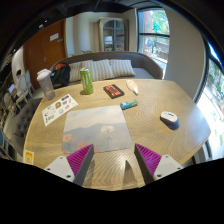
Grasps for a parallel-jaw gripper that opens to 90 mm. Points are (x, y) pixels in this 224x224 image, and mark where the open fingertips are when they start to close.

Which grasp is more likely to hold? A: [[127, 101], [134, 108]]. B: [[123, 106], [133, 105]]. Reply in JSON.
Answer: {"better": "A", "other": "too_narrow"}

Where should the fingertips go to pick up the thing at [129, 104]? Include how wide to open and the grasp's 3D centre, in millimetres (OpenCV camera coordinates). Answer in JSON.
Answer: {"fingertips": [[127, 100], [132, 110]], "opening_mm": 71, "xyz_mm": [84, -30, 413]}

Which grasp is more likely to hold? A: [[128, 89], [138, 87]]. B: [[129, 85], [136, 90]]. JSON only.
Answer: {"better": "A", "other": "too_narrow"}

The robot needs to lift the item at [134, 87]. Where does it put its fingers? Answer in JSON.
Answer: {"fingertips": [[126, 88], [138, 87]]}

